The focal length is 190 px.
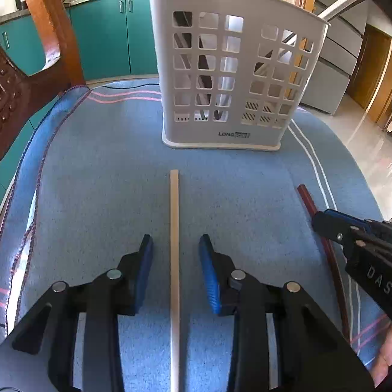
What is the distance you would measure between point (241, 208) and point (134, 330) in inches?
4.72

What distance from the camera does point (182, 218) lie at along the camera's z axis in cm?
13.8

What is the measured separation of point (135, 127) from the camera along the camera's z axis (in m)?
0.186

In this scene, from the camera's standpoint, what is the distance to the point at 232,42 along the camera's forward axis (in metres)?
0.095

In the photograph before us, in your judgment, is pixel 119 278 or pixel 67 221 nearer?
pixel 119 278

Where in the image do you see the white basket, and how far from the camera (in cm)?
(231, 75), 12.0 cm

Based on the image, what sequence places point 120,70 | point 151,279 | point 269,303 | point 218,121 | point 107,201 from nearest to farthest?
point 269,303 < point 151,279 < point 107,201 < point 218,121 < point 120,70

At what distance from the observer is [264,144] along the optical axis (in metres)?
0.186

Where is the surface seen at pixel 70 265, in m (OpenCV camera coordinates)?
(-0.087, 0.050, 0.102)

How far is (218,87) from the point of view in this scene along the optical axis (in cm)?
13.1

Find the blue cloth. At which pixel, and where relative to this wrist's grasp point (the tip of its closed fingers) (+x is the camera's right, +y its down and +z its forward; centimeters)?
(98, 193), offset (-6.5, -3.6, 0.8)

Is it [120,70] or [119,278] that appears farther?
[120,70]

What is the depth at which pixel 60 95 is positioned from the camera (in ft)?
0.477

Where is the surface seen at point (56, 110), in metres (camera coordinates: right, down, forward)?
(-0.157, -0.100, 0.151)

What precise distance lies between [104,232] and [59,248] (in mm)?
39

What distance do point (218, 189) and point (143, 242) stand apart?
3.02 inches

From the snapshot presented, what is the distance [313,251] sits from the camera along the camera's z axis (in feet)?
0.418

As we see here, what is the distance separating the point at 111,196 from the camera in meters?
0.139

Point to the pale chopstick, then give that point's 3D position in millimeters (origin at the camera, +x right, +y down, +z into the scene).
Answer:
[173,241], at (-15, 32, 127)

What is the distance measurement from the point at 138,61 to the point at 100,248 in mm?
1458
